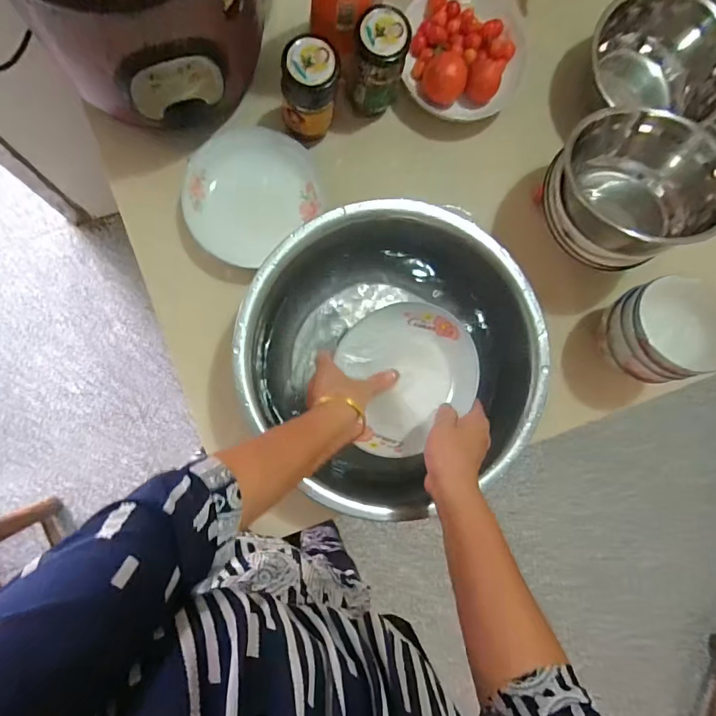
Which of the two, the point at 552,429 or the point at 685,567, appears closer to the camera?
the point at 552,429

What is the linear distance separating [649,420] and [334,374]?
1138 millimetres

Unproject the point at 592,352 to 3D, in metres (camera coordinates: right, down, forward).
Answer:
(0.317, -0.004, 0.627)

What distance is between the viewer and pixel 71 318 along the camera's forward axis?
1052mm

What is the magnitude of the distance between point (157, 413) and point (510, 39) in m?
0.997

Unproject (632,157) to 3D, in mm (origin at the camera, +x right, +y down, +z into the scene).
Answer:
(315, -228, 561)

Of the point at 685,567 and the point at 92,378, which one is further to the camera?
the point at 685,567

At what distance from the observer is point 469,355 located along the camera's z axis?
0.461 metres

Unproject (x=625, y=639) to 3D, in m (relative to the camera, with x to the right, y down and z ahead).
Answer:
(0.713, 0.759, 1.165)

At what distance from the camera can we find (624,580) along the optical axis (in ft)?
3.857

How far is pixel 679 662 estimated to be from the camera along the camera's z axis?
113.4cm

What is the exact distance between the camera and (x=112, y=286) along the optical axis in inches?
42.01

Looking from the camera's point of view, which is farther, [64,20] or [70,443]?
[70,443]

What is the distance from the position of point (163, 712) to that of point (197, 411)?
402mm

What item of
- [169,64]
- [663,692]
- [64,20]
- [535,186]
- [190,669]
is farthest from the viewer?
[663,692]

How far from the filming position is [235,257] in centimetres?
56.6

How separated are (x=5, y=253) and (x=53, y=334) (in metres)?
0.227

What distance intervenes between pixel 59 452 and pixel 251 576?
36.55 inches

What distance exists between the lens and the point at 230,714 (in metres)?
0.166

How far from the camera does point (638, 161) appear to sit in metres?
0.563

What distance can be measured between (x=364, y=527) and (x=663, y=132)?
3.144 ft

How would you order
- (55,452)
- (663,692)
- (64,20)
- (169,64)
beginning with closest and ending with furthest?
1. (64,20)
2. (169,64)
3. (55,452)
4. (663,692)

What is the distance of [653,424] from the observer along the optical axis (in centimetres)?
126.5
